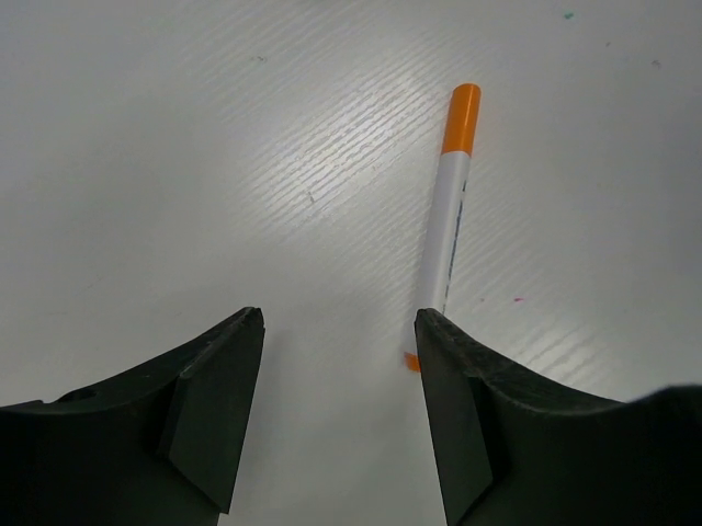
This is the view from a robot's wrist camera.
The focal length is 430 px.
the point at (115, 293) depth estimate	18.3 centimetres
camera-to-point at (76, 43) distance	19.0 centimetres
point-to-point distance the point at (428, 100)–the point at (115, 293)	16.0 centimetres
farther of the point at (467, 361) and the point at (280, 101)	the point at (280, 101)
closer to camera (the point at (428, 100) vs the point at (239, 446))	the point at (239, 446)
distance camera to the point at (658, 38)	19.5 centimetres
